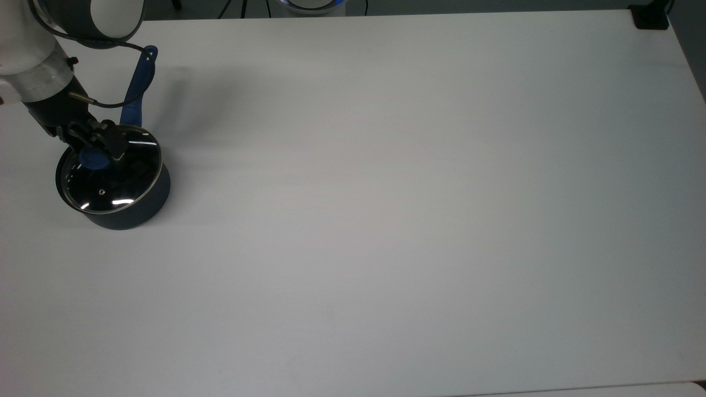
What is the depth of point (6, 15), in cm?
54.4
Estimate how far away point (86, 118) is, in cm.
69.6
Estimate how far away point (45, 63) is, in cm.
60.4
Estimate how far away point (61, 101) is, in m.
0.653
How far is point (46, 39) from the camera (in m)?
0.606
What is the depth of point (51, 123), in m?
0.672
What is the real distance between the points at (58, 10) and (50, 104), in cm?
15.7
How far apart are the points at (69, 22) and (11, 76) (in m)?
0.121
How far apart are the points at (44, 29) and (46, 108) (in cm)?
10.2
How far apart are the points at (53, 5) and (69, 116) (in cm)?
17.8
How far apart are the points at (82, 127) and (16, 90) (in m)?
0.099
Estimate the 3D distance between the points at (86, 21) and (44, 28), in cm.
10.9
